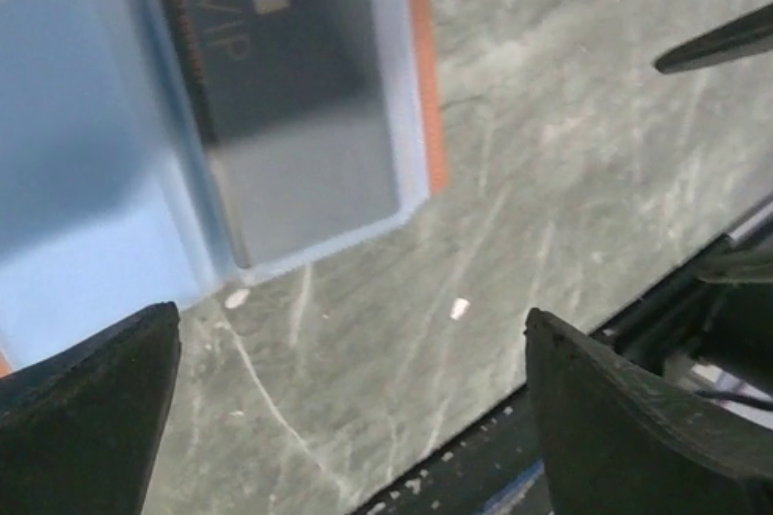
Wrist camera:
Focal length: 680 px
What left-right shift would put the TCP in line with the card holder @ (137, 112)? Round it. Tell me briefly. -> For the card holder @ (137, 112): 5 centimeters left.
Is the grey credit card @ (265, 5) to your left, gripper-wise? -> yes
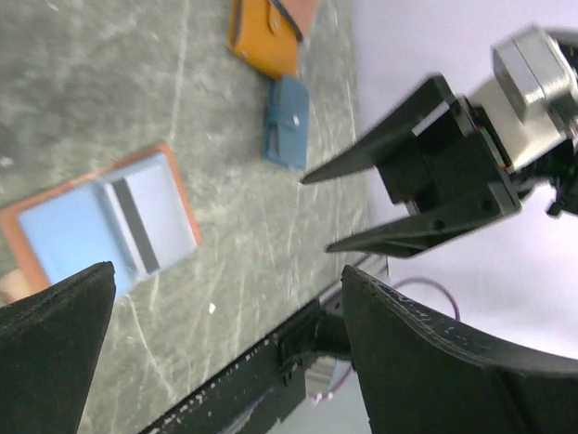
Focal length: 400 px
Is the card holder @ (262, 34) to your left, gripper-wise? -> no
